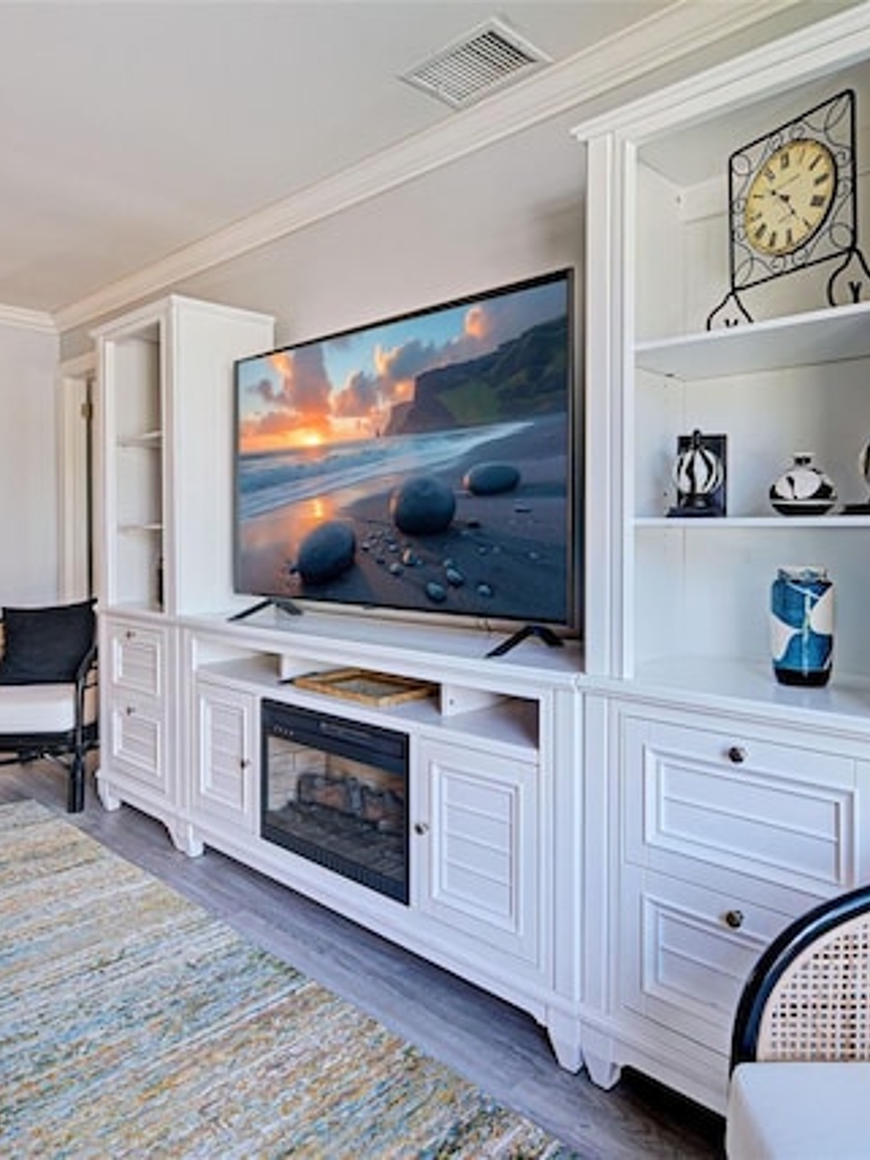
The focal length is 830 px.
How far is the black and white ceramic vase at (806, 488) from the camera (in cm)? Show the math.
Edges: (768, 490), (835, 490)
Physical size ≈ 13.4 cm
Apparent size = 835 - 768 = 67 px
Depth = focal length × physical size / apparent size = 830 × 13.4 / 67 = 166.0 cm
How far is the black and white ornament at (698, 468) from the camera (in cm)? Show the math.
Edges: (699, 430), (697, 517)
Physical size ≈ 19.5 cm
Apparent size = √((699 - 697)² + (517 - 430)²) = 87 px
Depth = focal length × physical size / apparent size = 830 × 19.5 / 87 = 186.0 cm
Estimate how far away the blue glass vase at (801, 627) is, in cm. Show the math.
Edges: (802, 567), (801, 687)
Physical size ≈ 24.0 cm
Apparent size = √((802 - 801)² + (687 - 567)²) = 120 px
Depth = focal length × physical size / apparent size = 830 × 24.0 / 120 = 166.0 cm
